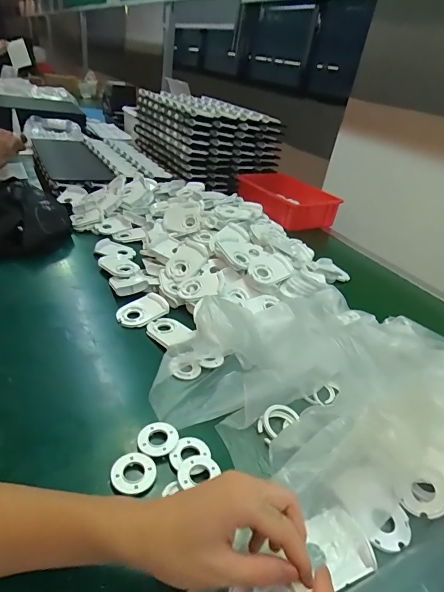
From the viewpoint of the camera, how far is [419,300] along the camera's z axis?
1.077 meters

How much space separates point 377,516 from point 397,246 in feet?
5.448

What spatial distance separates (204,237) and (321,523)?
1.856ft

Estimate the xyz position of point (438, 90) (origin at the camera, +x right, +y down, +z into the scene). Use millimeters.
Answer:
(806, -766, 1393)

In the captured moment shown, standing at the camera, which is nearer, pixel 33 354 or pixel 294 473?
pixel 294 473

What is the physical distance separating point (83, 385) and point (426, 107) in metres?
1.610

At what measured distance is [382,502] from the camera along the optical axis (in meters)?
0.372

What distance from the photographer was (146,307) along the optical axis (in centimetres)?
63.5

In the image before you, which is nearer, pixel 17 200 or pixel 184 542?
pixel 184 542

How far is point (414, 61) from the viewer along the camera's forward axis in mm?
1325

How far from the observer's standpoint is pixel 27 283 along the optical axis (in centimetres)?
68.3

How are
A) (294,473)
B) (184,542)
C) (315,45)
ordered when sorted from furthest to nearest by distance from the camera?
(315,45), (294,473), (184,542)

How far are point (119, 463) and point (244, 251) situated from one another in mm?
461

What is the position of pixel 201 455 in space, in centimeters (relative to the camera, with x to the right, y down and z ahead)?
(-2.2, 17.4, 40.9)

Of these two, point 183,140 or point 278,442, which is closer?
point 278,442

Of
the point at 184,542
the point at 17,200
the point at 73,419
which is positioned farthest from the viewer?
the point at 17,200

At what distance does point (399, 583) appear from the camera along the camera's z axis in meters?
0.332

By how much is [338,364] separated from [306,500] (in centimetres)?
18.9

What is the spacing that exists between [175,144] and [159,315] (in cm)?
79.1

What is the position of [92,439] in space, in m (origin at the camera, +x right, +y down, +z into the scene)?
(-0.142, 0.157, 0.409)

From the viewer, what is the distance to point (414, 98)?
1429 millimetres

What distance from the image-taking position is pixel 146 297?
655 mm

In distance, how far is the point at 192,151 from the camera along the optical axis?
1.184m
